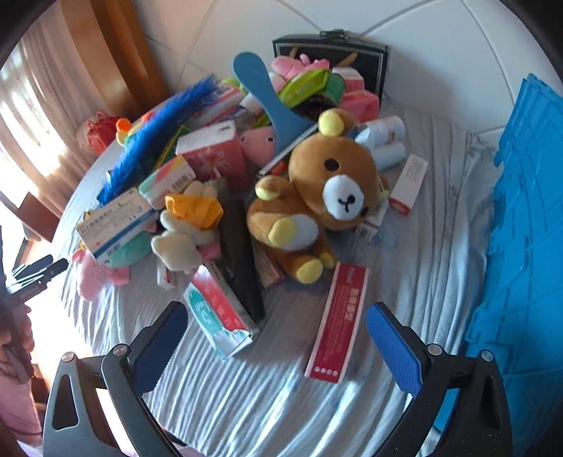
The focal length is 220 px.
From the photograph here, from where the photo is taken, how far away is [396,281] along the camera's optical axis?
0.816 ft

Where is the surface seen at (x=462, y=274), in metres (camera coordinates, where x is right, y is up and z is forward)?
(0.250, -0.047, 0.210)

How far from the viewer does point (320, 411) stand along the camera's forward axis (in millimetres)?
192

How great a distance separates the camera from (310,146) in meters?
0.21

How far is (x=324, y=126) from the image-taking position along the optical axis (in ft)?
0.70

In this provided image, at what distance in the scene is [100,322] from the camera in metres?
0.27

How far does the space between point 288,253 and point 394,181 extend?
229 mm

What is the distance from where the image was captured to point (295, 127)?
0.29 meters

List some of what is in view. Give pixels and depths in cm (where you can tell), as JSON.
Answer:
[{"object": "crate", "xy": [524, 218]}, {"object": "counter", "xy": [440, 246], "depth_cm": 25.1}, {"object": "bear plush", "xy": [331, 183], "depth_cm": 20.0}]

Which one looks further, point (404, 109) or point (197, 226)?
point (404, 109)

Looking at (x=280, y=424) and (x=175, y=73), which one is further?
(x=175, y=73)

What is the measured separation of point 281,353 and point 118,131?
504mm

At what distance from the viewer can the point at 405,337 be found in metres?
0.07

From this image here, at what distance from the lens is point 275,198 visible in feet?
0.74

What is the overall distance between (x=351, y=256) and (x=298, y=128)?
7.83 inches

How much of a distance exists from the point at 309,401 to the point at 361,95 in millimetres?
501

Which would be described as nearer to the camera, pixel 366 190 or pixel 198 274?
pixel 366 190

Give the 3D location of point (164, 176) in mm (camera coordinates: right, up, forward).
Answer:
(-142, 80, 239)
